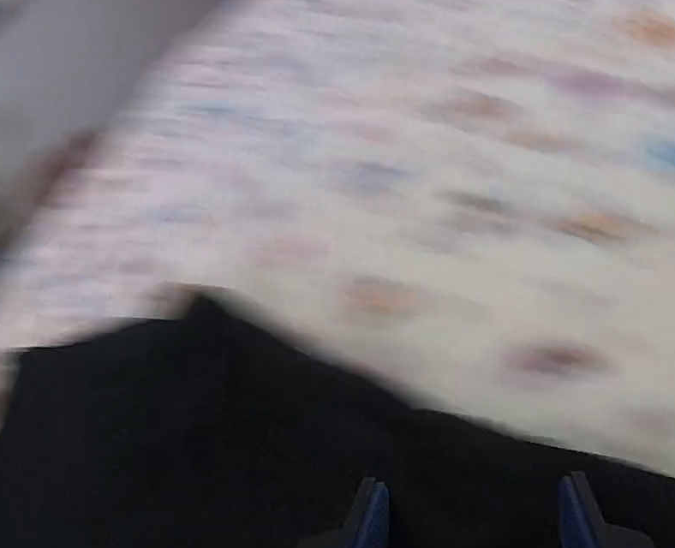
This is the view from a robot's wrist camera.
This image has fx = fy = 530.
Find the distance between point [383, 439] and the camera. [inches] It's 6.0 in away.
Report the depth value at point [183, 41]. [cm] Maybe 260.1 cm.
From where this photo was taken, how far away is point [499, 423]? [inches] The camera is 5.7 in from point [499, 423].
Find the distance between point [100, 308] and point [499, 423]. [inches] Around 15.6 in.
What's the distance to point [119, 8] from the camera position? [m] It's about 2.305 m away.
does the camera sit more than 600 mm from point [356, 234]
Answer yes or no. No.
